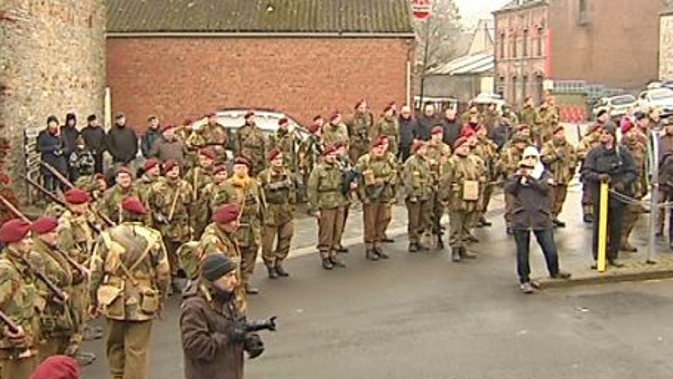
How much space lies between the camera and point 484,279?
13.3 m

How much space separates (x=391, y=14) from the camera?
99.4 feet

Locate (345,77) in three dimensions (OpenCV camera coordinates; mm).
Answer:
(267, -3383, 29109)

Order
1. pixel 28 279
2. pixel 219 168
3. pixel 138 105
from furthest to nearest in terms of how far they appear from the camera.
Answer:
1. pixel 138 105
2. pixel 219 168
3. pixel 28 279

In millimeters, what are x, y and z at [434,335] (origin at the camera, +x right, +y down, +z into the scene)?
(1064, 1590, 10561)

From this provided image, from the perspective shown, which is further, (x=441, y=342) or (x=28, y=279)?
(x=441, y=342)

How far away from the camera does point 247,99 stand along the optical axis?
2934 cm

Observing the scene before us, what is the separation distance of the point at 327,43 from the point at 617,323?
19455 mm

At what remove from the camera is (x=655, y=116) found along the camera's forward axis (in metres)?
18.3

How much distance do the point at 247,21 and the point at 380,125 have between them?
1091 centimetres

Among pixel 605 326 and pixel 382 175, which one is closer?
pixel 605 326

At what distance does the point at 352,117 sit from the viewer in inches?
821

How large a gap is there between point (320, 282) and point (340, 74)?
1641 cm

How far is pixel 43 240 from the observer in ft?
26.4

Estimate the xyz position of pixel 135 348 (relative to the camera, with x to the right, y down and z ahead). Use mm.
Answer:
(-1699, 1343, 8071)

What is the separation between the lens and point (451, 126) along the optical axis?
64.6 ft

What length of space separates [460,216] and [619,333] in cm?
438

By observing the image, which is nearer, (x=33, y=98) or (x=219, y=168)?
(x=219, y=168)

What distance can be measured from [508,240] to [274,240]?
4.13 metres

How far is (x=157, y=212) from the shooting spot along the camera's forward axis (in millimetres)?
12599

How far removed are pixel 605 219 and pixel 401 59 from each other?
16.5 metres

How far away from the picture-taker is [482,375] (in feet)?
30.0

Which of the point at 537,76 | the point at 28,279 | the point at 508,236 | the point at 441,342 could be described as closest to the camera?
the point at 28,279
